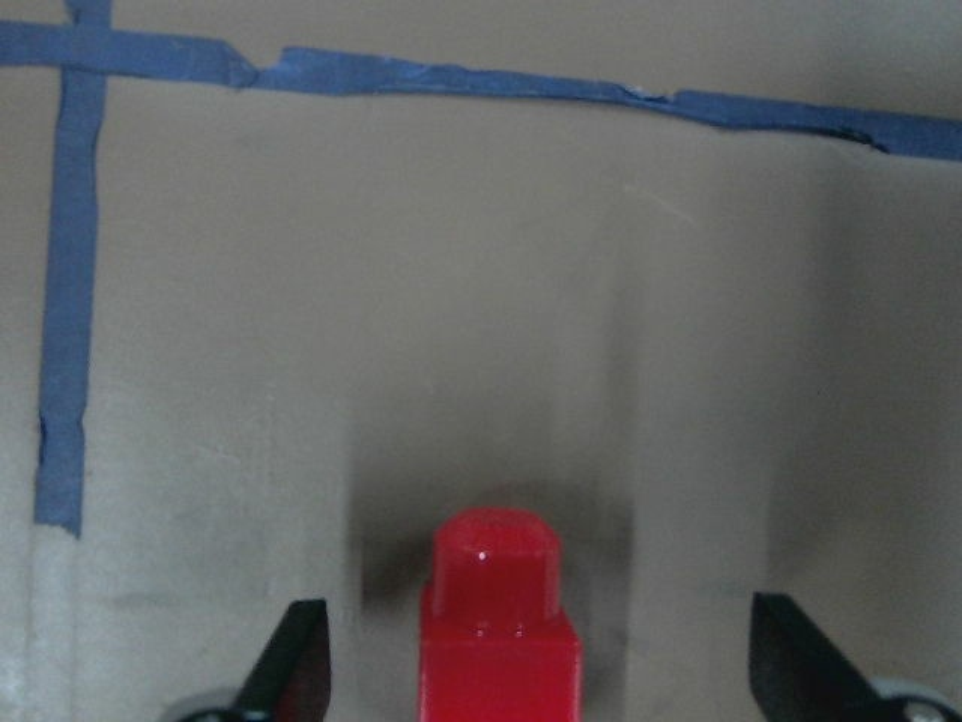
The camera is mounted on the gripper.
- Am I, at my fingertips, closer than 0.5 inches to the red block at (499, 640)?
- No
